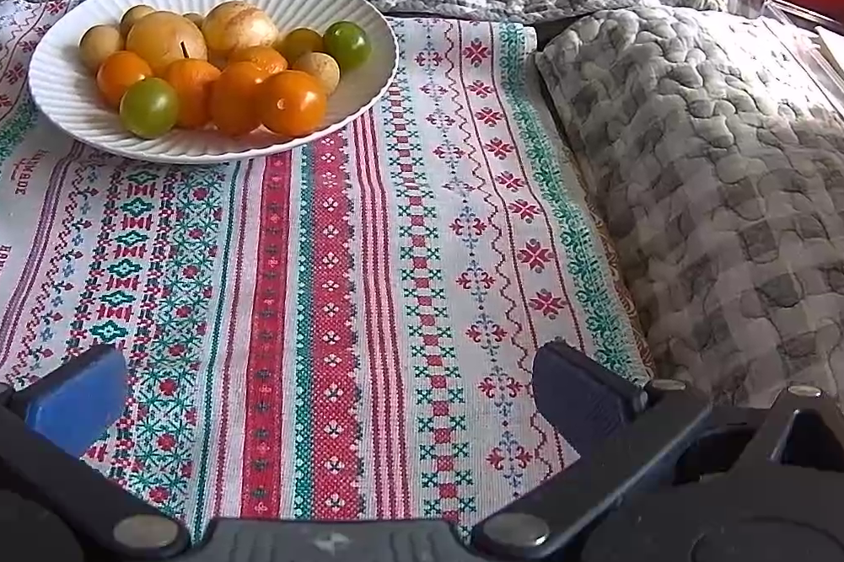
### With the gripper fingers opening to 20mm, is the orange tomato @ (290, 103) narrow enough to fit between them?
Nope.

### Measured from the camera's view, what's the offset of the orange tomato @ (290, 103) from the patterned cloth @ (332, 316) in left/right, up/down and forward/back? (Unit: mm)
19mm left, 92mm up, 12mm forward.

